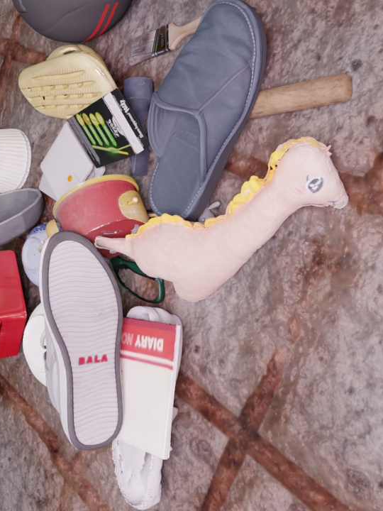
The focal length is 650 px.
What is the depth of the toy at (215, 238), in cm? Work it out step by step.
Edge pixels: (114, 251), (328, 145)
Actual span parallel to the image plane ≈ 26.4 cm
Apparent span = √((328 − 114)² + (251 − 145)²) = 239 px
Depth = focal length × actual span ÷ apparent span = 650 × 26.4 ÷ 239 = 71.8 cm
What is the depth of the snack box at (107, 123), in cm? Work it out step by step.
Edge pixels: (96, 100), (132, 157)
Actual span parallel to the image plane ≈ 8.8 cm
Apparent span = √((132 − 96)² + (157 − 100)²) = 67 px
Depth = focal length × actual span ÷ apparent span = 650 × 8.8 ÷ 67 = 85.4 cm
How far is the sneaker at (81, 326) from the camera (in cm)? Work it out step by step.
Edge pixels: (77, 233), (89, 449)
Actual span parallel to the image plane ≈ 27.0 cm
Apparent span = √((89 − 77)² + (449 − 233)²) = 216 px
Depth = focal length × actual span ÷ apparent span = 650 × 27.0 ÷ 216 = 81.2 cm
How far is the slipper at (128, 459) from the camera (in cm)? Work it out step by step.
Edge pixels: (156, 306), (133, 508)
Actual span parallel to the image plane ≈ 25.4 cm
Apparent span = √((156 − 133)² + (508 − 306)²) = 203 px
Depth = focal length × actual span ÷ apparent span = 650 × 25.4 ÷ 203 = 81.3 cm
